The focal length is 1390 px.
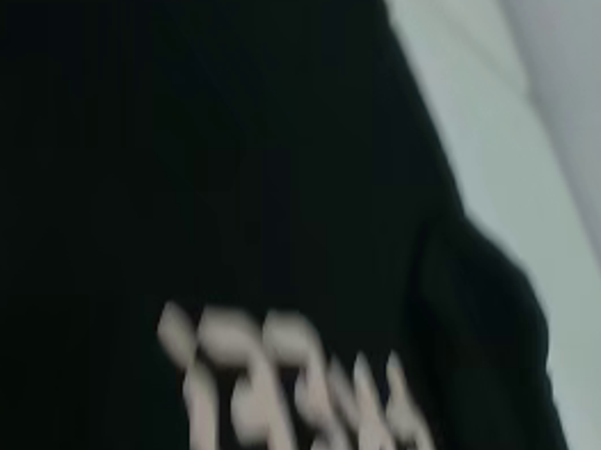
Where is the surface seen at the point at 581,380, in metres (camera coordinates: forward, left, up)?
(0.769, -0.155, -0.086)

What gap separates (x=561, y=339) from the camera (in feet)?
2.498

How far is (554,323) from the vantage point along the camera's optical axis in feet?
2.516

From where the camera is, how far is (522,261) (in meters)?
0.763

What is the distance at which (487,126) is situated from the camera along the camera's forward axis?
837 millimetres

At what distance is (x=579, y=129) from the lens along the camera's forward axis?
1.003m

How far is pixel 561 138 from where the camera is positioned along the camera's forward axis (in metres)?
1.009

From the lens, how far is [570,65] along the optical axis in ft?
3.326

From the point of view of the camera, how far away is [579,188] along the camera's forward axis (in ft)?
3.269

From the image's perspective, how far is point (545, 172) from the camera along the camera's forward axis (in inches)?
37.15
